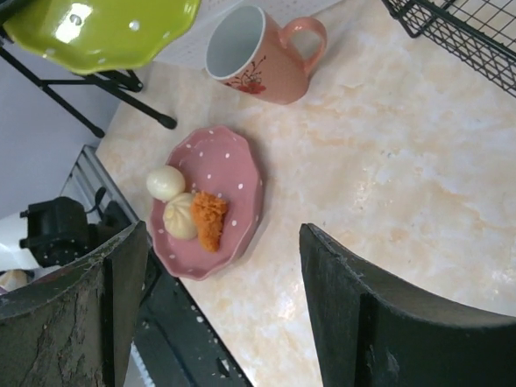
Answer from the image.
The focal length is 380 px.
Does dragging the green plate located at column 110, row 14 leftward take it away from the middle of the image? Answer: yes
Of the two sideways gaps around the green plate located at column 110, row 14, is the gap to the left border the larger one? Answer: no
